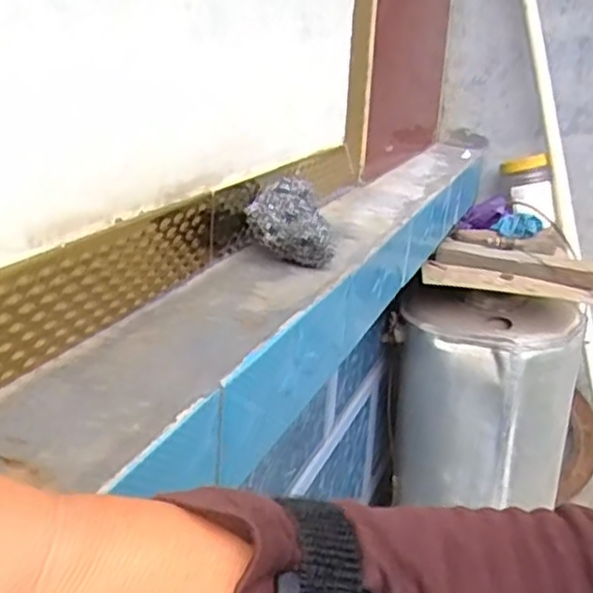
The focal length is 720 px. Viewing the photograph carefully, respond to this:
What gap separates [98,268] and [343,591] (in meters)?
0.227

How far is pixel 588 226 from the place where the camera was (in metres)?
1.075

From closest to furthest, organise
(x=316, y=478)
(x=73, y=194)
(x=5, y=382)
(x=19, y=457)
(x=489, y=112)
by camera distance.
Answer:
(x=19, y=457) → (x=5, y=382) → (x=73, y=194) → (x=316, y=478) → (x=489, y=112)

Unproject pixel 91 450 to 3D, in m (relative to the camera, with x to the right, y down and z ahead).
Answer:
(-0.081, 0.061, 0.279)

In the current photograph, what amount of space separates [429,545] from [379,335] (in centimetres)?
78.7

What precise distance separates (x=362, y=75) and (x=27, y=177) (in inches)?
19.39

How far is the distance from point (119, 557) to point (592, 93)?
1054mm

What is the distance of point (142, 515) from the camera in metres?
0.202

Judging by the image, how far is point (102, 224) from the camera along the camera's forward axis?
36.8cm

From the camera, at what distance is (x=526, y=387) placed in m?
0.878

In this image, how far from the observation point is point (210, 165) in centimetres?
47.7

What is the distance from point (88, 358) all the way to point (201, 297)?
0.104 metres

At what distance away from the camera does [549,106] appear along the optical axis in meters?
1.067

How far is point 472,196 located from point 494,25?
0.811ft

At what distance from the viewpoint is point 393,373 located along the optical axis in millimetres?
1000

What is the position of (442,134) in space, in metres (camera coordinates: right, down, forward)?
(0.233, -0.259, 1.157)

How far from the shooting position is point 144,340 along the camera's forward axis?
0.375 metres

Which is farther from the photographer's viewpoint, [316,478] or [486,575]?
[316,478]

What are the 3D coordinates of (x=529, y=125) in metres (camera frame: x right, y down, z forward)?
(0.346, -0.254, 1.075)

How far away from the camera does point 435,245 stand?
928 millimetres

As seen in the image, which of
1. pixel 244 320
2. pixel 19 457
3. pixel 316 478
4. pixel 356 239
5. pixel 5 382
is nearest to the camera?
pixel 19 457

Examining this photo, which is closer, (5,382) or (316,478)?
(5,382)

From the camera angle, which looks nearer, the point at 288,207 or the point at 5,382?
the point at 5,382
